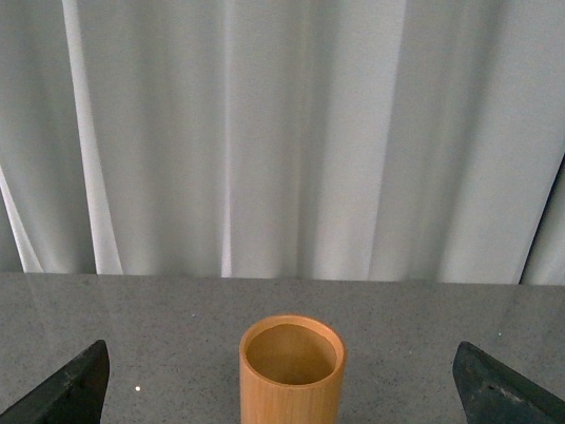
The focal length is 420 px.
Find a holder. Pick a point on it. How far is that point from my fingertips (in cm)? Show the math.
Where the fingertips would meet: at (271, 352), depth ≈ 10.0 cm
Holder: at (290, 401), depth ≈ 30.0 cm
Ahead = object depth - fingertip depth = 30.0 - 10.0 = 20.0 cm
Right of the fingertips ≈ 3.0 cm
Down from the fingertips ≈ 8.0 cm
Straight-line distance = sqrt(ahead^2 + right^2 + down^2) = sqrt(20.0^2 + 3.0^2 + 8.0^2) = 21.7 cm
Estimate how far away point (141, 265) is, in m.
0.67
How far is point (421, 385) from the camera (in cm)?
46.0
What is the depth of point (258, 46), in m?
0.49
